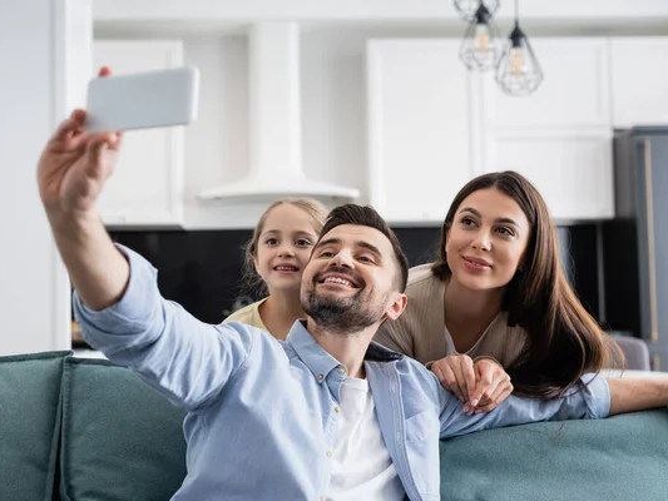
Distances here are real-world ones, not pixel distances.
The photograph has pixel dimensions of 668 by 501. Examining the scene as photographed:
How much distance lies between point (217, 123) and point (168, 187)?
0.54m

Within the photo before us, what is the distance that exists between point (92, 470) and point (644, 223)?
3.78 meters

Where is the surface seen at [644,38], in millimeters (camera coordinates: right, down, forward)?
(1780, -1217, 5122)

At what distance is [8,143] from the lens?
3368 millimetres

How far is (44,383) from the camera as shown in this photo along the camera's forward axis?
5.86 ft

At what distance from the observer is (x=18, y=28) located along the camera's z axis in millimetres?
3402

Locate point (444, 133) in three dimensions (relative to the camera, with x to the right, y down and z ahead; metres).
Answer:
(0.62, -0.66, 5.02)

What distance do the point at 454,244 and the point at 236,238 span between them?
3.17 meters

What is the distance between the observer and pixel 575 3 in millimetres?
5046

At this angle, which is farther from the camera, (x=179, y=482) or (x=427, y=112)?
(x=427, y=112)

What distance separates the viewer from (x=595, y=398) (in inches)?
74.5

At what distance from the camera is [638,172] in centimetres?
476

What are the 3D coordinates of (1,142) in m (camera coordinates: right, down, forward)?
(-1.26, -0.41, 3.37)

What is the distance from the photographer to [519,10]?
16.4 ft

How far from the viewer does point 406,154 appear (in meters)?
4.99

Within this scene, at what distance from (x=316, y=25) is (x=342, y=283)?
372cm

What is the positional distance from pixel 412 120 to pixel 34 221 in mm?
2365

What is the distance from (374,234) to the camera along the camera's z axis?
177cm

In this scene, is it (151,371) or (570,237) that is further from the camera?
(570,237)

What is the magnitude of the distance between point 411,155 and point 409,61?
20.8 inches

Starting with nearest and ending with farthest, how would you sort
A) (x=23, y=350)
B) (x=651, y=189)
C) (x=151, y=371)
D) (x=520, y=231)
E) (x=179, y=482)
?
(x=151, y=371)
(x=179, y=482)
(x=520, y=231)
(x=23, y=350)
(x=651, y=189)

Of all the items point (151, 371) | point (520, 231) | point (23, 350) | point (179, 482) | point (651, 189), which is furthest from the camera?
point (651, 189)

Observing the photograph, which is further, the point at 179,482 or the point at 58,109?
the point at 58,109
